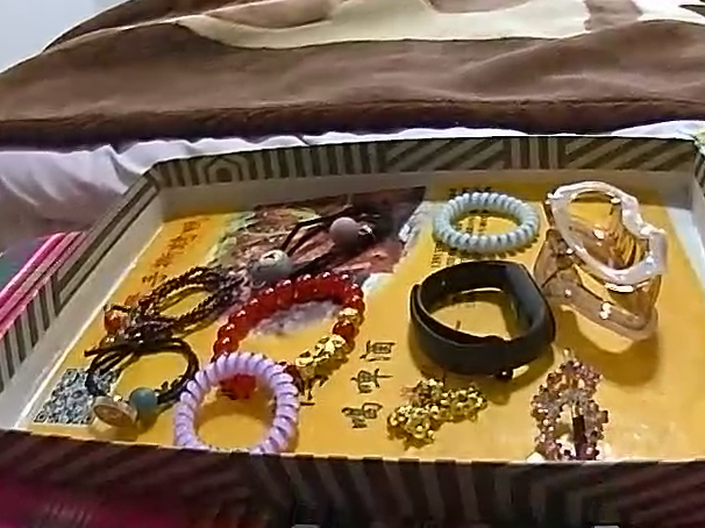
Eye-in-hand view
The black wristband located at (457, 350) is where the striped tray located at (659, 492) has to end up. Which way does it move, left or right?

left

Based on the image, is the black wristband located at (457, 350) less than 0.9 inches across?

no

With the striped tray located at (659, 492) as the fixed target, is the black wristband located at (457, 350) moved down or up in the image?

down

